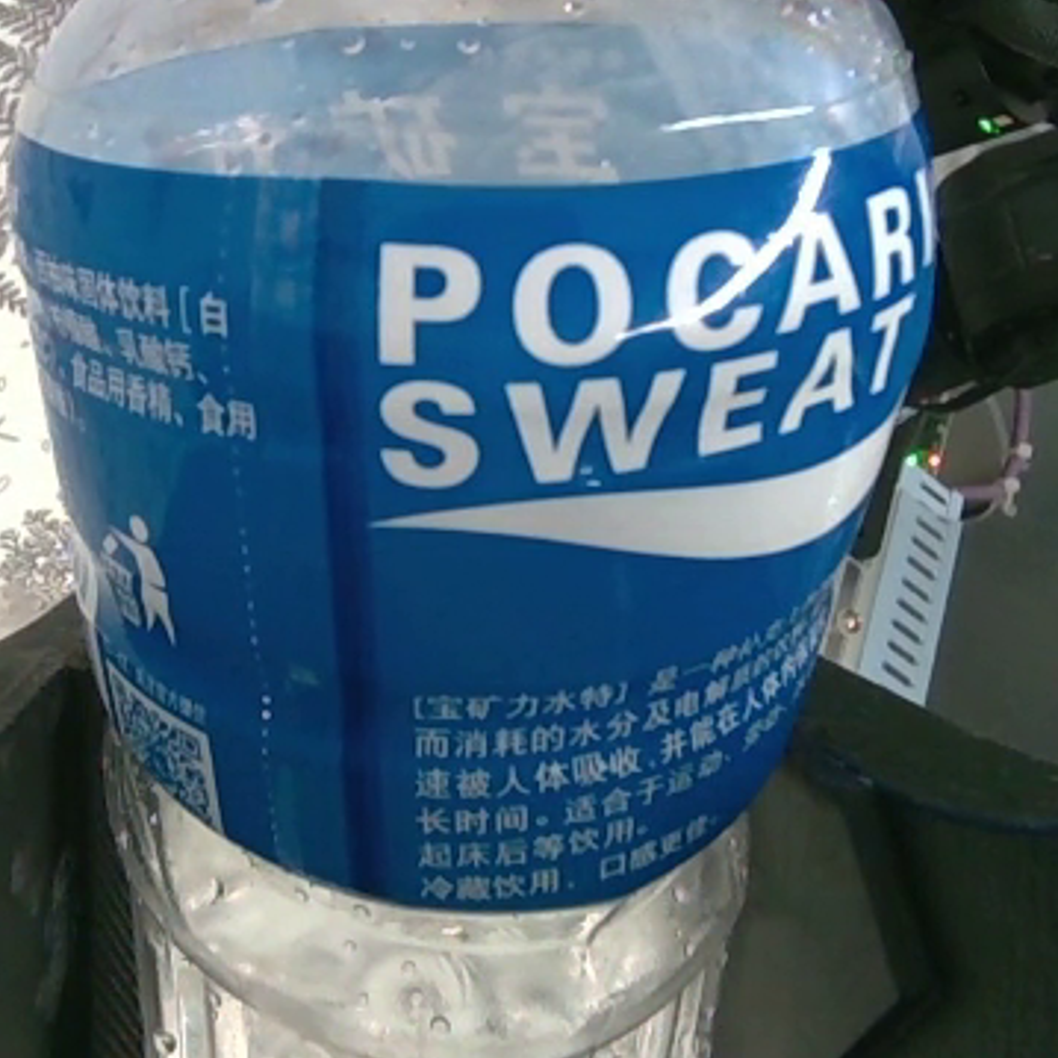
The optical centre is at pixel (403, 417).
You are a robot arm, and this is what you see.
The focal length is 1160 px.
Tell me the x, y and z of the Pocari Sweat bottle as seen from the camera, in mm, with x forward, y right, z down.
[59, 4, -11]
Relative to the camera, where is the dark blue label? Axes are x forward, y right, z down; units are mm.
[64, 3, 4]
